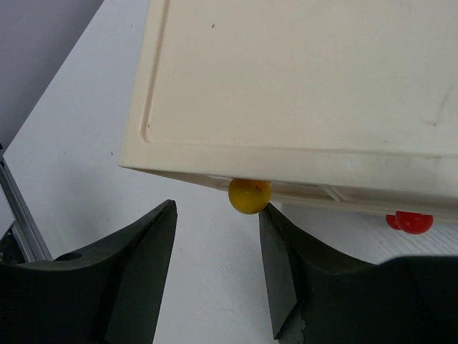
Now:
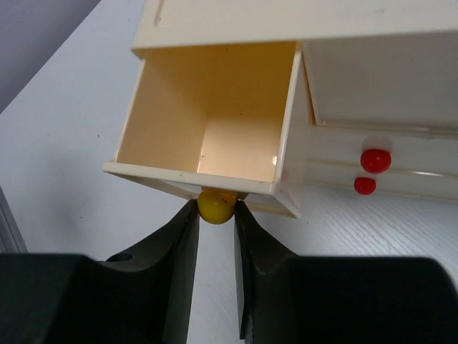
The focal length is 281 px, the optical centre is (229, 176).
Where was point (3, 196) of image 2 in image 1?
[29, 212]
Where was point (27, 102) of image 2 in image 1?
[41, 115]
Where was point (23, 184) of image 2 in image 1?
[47, 201]
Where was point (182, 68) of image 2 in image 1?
hidden
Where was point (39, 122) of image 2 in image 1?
[54, 136]
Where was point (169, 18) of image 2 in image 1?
[158, 127]
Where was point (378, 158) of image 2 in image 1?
[413, 221]
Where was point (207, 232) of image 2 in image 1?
[228, 256]
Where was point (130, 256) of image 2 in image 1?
on the gripper
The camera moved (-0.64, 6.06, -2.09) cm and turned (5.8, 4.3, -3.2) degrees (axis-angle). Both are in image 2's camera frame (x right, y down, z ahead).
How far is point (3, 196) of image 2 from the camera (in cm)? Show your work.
Match in image 1: (29, 212)
Lens distortion: small
Without the rotation = (29, 212) rotated by (-5.8, -4.3, 3.2) degrees = (-11, 232)
Parallax in y = 232 - 196 = 36 px
Pixels from centre = 232 - 176 = 56 px
Depth = (focal length * move down - pixels from centre * move ahead) / parallax = (281 * 6.06 - 56 * (-2.09)) / 36 = (1702.86 - (-117.04)) / 36 = 1819.9 / 36 = 50.6 cm
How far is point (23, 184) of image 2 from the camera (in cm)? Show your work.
Match in image 1: (47, 201)
Lens distortion: small
Without the rotation = (47, 201) rotated by (-5.8, -4.3, 3.2) degrees = (11, 221)
Parallax in y = 221 - 184 = 37 px
Pixels from centre = 221 - 176 = 45 px
Depth = (focal length * move down - pixels from centre * move ahead) / parallax = (281 * 6.06 - 45 * (-2.09)) / 37 = (1702.86 - (-94.05)) / 37 = 1796.91 / 37 = 48.6 cm
